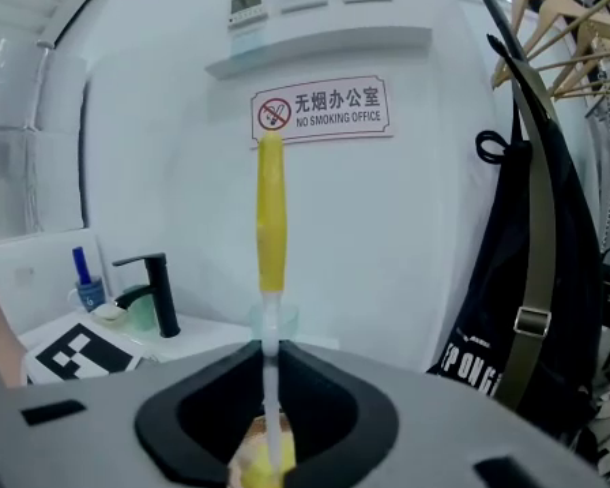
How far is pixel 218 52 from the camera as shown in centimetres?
29.3

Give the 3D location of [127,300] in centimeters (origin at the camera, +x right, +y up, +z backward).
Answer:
(-30.6, -10.2, -27.2)

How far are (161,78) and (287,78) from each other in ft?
1.174

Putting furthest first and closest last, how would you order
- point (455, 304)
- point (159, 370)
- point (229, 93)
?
point (229, 93) > point (455, 304) > point (159, 370)

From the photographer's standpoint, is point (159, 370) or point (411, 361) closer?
point (159, 370)

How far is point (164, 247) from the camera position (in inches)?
17.60

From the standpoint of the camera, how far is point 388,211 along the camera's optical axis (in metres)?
0.343

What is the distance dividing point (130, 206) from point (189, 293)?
0.308 meters

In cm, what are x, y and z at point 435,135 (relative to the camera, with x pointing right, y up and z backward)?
(22.2, 17.7, -30.0)

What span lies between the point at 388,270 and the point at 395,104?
0.287m

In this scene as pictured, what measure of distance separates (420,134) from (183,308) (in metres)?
0.644

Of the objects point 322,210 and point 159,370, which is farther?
point 322,210

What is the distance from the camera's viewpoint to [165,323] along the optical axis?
35.1 centimetres

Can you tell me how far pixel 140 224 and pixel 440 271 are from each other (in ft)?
2.273

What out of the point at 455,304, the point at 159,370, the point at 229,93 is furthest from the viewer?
the point at 229,93

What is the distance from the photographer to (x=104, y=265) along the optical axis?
50.4cm

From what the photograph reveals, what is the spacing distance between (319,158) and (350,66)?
7.43 inches

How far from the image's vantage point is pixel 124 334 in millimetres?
338

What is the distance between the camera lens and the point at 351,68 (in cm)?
30.8

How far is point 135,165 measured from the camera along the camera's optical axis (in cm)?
42.0

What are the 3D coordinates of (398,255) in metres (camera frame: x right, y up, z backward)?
(0.161, -0.020, -0.347)

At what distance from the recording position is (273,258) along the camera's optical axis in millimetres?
114
